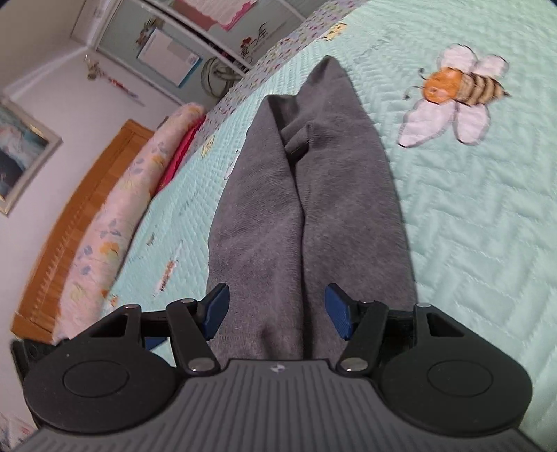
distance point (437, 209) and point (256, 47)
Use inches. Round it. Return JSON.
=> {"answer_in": 95}
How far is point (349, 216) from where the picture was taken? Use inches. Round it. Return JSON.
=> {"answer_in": 7}
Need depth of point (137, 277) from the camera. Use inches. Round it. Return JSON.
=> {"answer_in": 29}
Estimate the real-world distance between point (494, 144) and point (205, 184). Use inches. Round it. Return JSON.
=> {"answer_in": 25}
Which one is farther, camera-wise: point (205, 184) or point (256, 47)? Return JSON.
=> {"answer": "point (256, 47)"}
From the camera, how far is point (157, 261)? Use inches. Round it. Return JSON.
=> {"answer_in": 25}
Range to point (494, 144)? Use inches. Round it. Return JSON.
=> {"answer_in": 5}
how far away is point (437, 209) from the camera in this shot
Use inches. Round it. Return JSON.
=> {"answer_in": 6}
